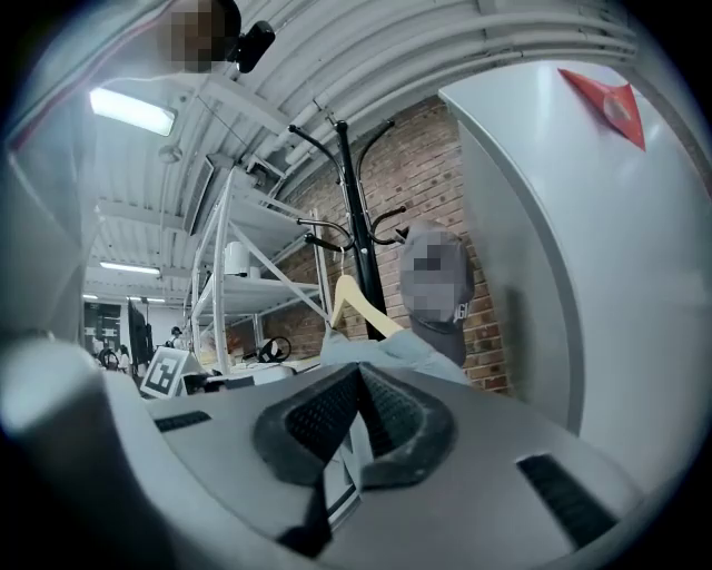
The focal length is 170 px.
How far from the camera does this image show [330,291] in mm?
1116

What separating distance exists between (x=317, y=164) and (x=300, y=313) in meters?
1.343

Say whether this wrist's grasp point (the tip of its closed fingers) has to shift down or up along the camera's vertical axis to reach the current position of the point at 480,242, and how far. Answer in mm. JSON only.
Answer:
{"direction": "up", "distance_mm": 184}

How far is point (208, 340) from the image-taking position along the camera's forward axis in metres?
1.185

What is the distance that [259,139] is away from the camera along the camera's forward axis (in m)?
1.188

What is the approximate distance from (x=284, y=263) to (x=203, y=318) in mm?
881

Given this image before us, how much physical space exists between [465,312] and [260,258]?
0.810 m

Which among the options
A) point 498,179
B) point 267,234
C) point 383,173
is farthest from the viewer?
point 267,234

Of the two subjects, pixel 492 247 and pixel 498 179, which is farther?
pixel 492 247

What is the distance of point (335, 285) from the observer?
1099mm

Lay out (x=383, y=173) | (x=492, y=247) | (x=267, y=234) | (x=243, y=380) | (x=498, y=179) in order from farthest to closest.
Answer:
(x=267, y=234) > (x=383, y=173) > (x=492, y=247) > (x=498, y=179) > (x=243, y=380)

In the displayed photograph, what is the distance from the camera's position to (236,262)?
0.796 metres

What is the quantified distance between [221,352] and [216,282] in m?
0.256

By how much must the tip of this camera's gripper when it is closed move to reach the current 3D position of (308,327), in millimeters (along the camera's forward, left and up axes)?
(1105, 354, -297)

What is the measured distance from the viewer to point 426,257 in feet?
0.824

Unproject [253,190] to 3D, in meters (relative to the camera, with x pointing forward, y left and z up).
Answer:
(0.771, 0.567, 0.495)

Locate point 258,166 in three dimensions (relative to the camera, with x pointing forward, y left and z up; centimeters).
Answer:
(122.7, 89.2, 104.6)

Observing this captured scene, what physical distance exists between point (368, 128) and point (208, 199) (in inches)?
69.24

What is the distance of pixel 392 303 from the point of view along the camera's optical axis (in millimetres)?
867

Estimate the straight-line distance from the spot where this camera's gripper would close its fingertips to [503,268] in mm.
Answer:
440

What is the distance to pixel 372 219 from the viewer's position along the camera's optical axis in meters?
0.976

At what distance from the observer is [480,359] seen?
23.88 inches

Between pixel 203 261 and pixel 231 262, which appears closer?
pixel 231 262

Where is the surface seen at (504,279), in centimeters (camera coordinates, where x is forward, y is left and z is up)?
(34.7, -37.6, 0.3)

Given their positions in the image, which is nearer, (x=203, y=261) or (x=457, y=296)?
(x=457, y=296)

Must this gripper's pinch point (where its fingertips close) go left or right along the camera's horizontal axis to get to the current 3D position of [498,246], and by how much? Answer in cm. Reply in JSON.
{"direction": "right", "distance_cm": 33.8}

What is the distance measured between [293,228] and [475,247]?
1.075m
